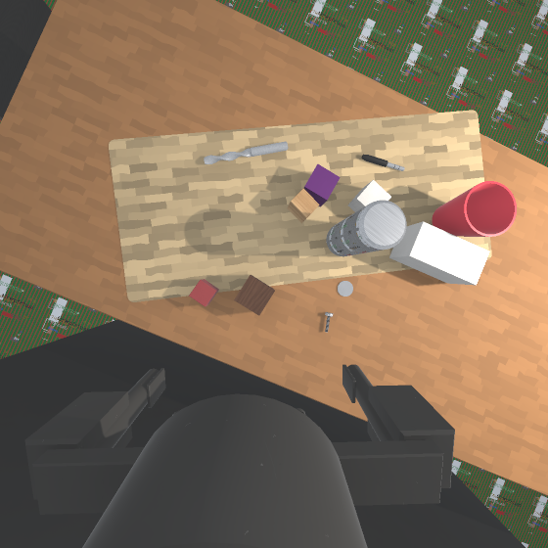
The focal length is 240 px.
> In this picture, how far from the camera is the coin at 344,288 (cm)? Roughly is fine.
39 cm
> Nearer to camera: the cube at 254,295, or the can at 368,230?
the can
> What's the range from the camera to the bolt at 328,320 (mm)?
385 mm
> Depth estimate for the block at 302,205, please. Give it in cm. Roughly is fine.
35 cm
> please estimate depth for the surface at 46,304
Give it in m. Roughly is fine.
1.22 m
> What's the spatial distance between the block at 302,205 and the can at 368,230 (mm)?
117 mm
